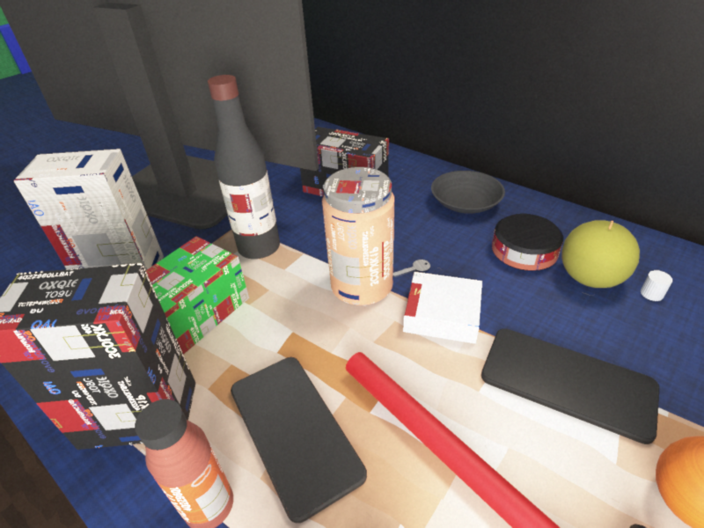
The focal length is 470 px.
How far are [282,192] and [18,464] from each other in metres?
0.928

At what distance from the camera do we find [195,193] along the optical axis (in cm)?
75.5

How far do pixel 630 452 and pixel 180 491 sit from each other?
377mm

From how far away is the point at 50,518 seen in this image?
98.3cm

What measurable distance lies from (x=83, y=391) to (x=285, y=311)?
0.232 meters

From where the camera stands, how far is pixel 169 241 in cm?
67.7

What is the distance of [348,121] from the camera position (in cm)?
99.5

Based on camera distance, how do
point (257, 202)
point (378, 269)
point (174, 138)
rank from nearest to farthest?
point (378, 269)
point (257, 202)
point (174, 138)

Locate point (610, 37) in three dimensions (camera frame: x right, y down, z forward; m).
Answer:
(0.337, -0.295, 0.610)

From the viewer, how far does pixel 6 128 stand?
1007 mm

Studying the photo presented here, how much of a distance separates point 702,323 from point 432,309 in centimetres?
30.3

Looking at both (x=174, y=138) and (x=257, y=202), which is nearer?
(x=257, y=202)

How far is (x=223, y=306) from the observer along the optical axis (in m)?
0.544

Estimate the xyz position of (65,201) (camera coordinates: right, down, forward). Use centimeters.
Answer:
(-31.7, -6.9, 51.7)

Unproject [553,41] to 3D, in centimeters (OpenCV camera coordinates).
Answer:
(28.3, -31.2, 65.6)

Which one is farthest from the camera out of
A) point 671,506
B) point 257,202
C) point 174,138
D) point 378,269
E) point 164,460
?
point 174,138

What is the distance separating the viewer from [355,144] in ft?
2.286

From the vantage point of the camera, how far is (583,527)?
370 millimetres

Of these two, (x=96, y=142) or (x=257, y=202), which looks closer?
(x=257, y=202)

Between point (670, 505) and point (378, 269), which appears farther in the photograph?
point (378, 269)

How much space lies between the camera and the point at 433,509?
38.5 centimetres

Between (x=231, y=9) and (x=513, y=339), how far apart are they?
490mm

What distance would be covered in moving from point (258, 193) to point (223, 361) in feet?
0.676
